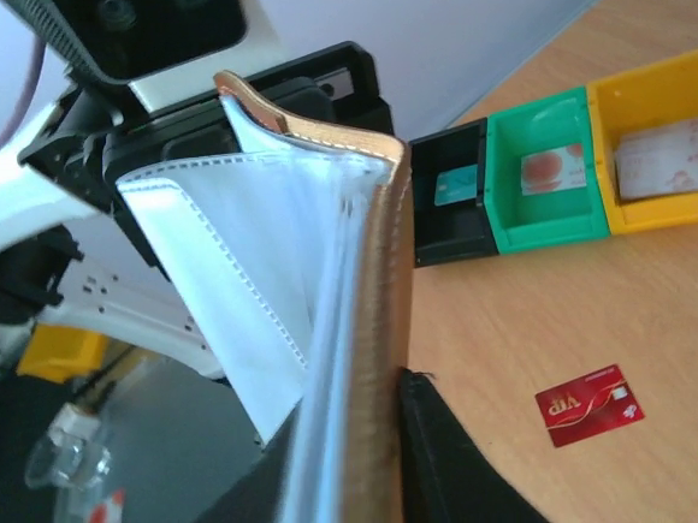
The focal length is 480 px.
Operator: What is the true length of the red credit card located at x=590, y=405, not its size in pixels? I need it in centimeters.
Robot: About 8.4 centimeters
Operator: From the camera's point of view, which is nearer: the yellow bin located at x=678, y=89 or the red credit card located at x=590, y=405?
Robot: The red credit card
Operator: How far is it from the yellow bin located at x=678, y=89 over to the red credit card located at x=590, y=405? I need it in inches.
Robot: About 13.8 inches
